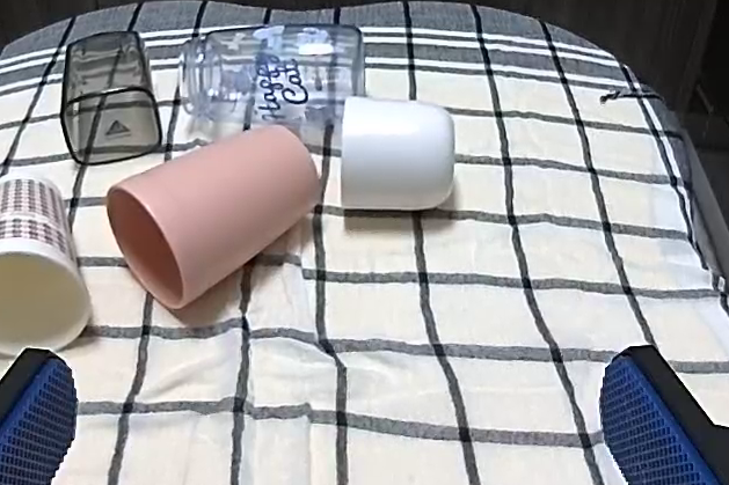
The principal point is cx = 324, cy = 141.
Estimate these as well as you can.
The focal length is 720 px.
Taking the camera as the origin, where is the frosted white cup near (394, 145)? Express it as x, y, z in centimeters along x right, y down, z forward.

(3.2, -0.9, 40.4)

